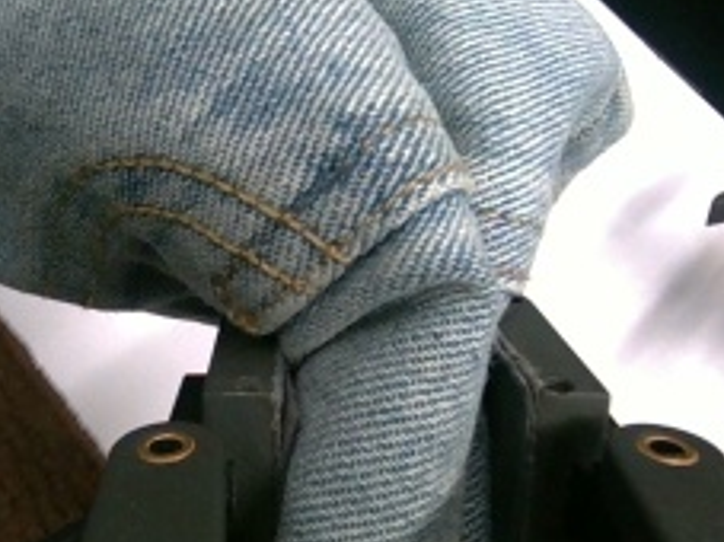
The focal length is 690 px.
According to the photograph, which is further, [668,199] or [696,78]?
[696,78]

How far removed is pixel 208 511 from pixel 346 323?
0.095 ft

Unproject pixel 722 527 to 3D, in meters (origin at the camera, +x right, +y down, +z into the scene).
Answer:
(0.031, 0.022, 0.062)

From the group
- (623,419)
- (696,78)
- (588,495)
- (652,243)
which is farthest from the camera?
(696,78)

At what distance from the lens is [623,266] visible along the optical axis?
1.772 ft

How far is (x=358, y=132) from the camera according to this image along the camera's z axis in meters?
0.078

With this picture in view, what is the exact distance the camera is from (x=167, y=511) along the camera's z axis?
2.34 inches

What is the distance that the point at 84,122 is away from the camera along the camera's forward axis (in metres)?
0.086

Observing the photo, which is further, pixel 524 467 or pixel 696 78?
pixel 696 78

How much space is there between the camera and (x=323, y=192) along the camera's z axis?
0.079 m

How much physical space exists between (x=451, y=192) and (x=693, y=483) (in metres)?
0.038

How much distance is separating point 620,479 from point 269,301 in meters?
0.042

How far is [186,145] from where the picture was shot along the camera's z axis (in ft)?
0.269

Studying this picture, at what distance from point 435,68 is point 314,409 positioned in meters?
0.046

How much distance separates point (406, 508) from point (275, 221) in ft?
0.117

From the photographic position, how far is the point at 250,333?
3.40 inches

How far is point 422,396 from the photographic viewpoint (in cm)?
7.9

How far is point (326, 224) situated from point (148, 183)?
0.024m

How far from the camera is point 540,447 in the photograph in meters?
0.079

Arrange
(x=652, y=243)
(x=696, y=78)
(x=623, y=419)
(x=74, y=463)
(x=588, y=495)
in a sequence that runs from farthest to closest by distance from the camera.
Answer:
(x=696, y=78), (x=652, y=243), (x=623, y=419), (x=74, y=463), (x=588, y=495)

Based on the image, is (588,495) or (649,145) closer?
(588,495)

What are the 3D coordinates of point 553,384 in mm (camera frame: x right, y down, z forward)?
(22, 13, 80)

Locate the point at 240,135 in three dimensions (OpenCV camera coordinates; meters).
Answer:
(-0.014, -0.016, 0.080)
